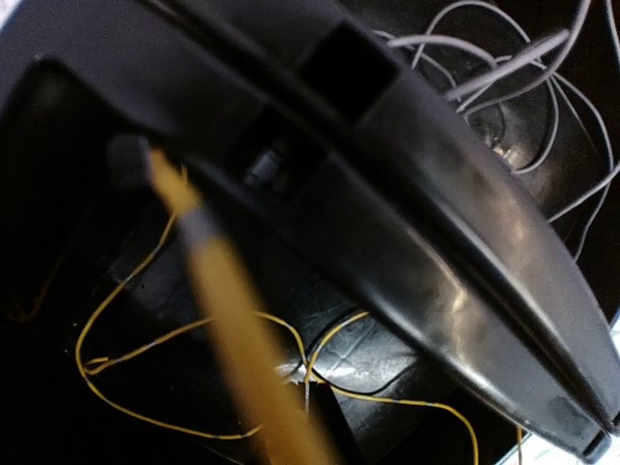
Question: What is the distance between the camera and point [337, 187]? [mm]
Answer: approximately 46 millimetres

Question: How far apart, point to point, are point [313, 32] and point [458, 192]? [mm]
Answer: approximately 32 millimetres

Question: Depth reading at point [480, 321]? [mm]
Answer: approximately 51 millimetres

